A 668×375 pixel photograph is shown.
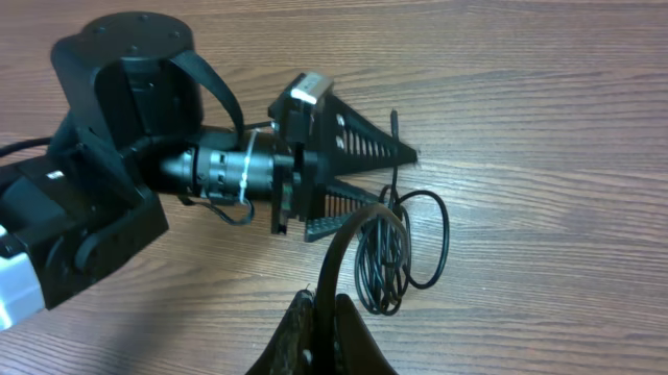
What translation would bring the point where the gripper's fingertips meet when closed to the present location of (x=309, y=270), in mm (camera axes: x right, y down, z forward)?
(-26, 68, 318)

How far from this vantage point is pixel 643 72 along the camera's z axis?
383mm

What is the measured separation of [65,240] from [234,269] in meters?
0.266

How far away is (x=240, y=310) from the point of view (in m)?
0.419

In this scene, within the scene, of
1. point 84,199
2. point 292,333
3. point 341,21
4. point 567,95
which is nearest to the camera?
point 292,333

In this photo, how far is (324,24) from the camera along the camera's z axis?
47.5 centimetres

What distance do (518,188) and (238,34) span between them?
434mm

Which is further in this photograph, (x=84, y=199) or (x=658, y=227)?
(x=658, y=227)

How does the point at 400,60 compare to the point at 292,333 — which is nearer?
the point at 292,333

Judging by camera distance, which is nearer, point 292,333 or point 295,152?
point 292,333

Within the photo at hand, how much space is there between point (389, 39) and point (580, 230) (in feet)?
1.063

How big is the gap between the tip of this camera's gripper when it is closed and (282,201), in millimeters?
152

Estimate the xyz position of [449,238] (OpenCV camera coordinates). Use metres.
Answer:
(0.136, 0.060, 0.389)

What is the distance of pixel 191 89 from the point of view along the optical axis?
199 millimetres

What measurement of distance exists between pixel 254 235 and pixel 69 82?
0.291 metres

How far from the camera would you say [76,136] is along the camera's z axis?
212 millimetres

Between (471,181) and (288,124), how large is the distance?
263 mm

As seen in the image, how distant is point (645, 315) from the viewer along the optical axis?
340 millimetres

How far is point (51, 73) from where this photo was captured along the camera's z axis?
55.8 cm

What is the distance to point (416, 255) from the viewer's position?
392 mm

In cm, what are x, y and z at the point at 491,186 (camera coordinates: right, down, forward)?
(18.5, 0.1, 39.1)

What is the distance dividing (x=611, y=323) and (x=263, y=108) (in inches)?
18.52

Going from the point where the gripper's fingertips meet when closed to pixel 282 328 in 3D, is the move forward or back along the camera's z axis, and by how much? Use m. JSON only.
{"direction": "back", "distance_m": 0.024}

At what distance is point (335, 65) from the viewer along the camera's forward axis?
1.508ft

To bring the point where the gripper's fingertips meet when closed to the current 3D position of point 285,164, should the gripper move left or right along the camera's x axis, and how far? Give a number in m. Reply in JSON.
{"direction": "left", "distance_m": 0.029}

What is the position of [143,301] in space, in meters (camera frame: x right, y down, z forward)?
(-0.250, 0.154, 0.447)

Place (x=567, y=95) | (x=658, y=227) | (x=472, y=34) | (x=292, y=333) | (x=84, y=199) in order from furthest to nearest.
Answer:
(x=472, y=34) → (x=567, y=95) → (x=658, y=227) → (x=84, y=199) → (x=292, y=333)
